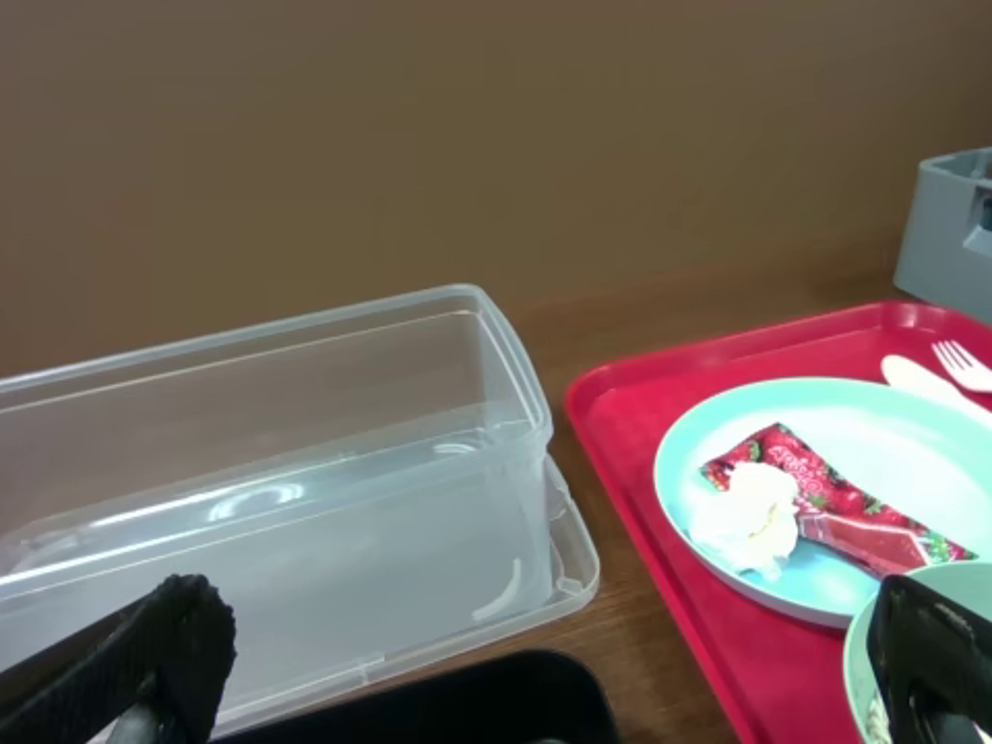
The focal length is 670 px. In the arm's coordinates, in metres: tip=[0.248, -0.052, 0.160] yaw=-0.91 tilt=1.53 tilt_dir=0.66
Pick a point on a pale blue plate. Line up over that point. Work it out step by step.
Pale blue plate: at (918, 455)
Where the gripper would land: below the picture
Error right in the picture ≈ 0.188 m
Error up in the picture ≈ 0.235 m
Picture right, in the arm's axes = (cos(yaw), sin(yaw)) = (cos(-0.91), sin(-0.91)) = (0.614, -0.790)
Picture up, in the arm's axes = (-sin(yaw), cos(yaw)) = (0.790, 0.614)
Move = error right · picture right + error up · picture up = 0.188 · (0.614, -0.790) + 0.235 · (0.790, 0.614) = (0.301, -0.004) m
Target = tip + move = (0.248, -0.052) + (0.301, -0.004) = (0.549, -0.056) m
Distance to move = √(0.301² + (-0.004)²) = 0.301 m
Lined up before moving (within 0.02 m)? 0.301 ≥ 0.02, so no
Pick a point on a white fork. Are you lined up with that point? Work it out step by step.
White fork: at (974, 375)
Where the gripper would land: below the picture
Error right in the picture ≈ 0.255 m
Error up in the picture ≈ 0.303 m
Picture right, in the arm's axes = (cos(yaw), sin(yaw)) = (cos(-0.91), sin(-0.91)) = (0.614, -0.790)
Picture up, in the arm's axes = (-sin(yaw), cos(yaw)) = (0.790, 0.614)
Move = error right · picture right + error up · picture up = 0.255 · (0.614, -0.790) + 0.303 · (0.790, 0.614) = (0.396, -0.015) m
Target = tip + move = (0.248, -0.052) + (0.396, -0.015) = (0.644, -0.067) m
Distance to move = √(0.396² + (-0.015)²) = 0.396 m
Lined up (within 0.02 m)? 0.396 ≥ 0.02, so no
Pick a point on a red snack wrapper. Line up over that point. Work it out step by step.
Red snack wrapper: at (850, 523)
Where the gripper would land: below the picture
Error right in the picture ≈ 0.129 m
Error up in the picture ≈ 0.179 m
Picture right, in the arm's axes = (cos(yaw), sin(yaw)) = (cos(-0.91), sin(-0.91)) = (0.614, -0.790)
Picture up, in the arm's axes = (-sin(yaw), cos(yaw)) = (0.790, 0.614)
Move = error right · picture right + error up · picture up = 0.129 · (0.614, -0.790) + 0.179 · (0.790, 0.614) = (0.221, 0.008) m
Target = tip + move = (0.248, -0.052) + (0.221, 0.008) = (0.469, -0.044) m
Distance to move = √(0.221² + 0.008²) = 0.221 m
Lined up before moving (within 0.02 m)? 0.221 ≥ 0.02, so no
